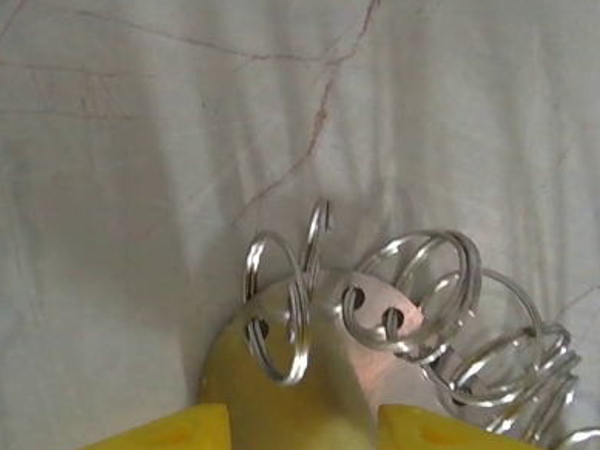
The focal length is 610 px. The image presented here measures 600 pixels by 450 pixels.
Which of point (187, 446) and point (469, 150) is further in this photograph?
point (469, 150)

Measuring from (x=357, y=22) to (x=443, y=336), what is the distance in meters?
0.059

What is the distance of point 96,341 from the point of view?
94 millimetres

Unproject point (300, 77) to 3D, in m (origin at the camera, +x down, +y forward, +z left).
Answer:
(-0.025, 0.102, 0.000)

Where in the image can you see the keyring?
(293, 447)

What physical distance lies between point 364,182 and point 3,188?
58mm

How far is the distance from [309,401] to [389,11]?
6.9 cm

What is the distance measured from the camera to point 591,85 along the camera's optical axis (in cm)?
12.0

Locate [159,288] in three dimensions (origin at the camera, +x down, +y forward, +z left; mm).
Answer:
(10, 96, 22)

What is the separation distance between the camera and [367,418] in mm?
107

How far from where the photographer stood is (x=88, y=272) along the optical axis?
0.306ft

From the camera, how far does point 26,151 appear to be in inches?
3.54

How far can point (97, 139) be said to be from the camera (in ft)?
0.305

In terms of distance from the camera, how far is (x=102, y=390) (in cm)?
9.4

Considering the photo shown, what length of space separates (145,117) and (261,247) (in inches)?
1.10

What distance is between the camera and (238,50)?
0.324ft
